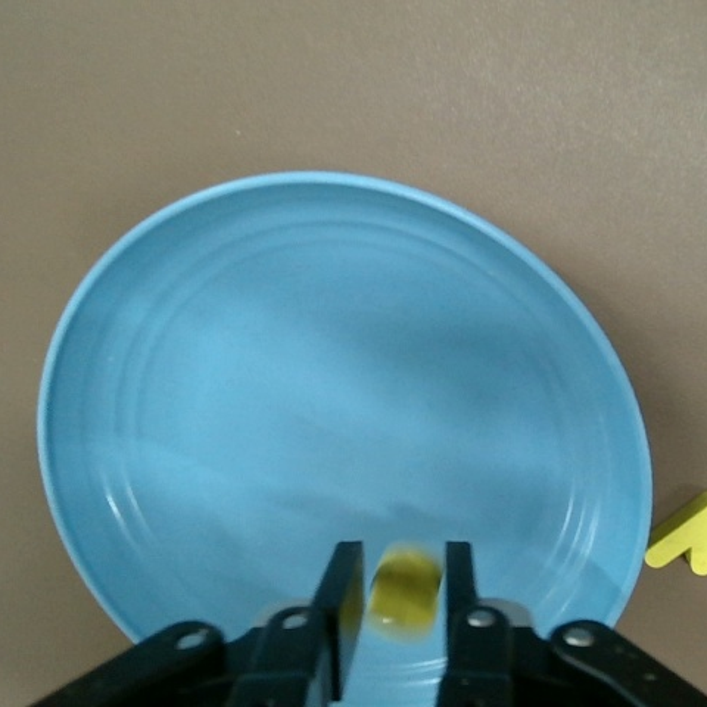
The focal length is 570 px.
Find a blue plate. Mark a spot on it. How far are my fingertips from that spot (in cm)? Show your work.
Where the fingertips would meet: at (401, 575), depth ≈ 16.4 cm
Blue plate: at (312, 360), depth ≈ 19.3 cm
Ahead = object depth - fingertip depth = 19.3 - 16.4 = 2.9 cm
Right of the fingertips ≈ -3.2 cm
Down from the fingertips ≈ -6.2 cm
Total distance = sqrt(ahead^2 + right^2 + down^2) = sqrt(2.9^2 + (-3.2)^2 + (-6.2)^2) = 7.6 cm
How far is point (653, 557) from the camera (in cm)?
19.2
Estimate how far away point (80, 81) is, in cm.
18.1
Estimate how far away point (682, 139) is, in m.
0.16
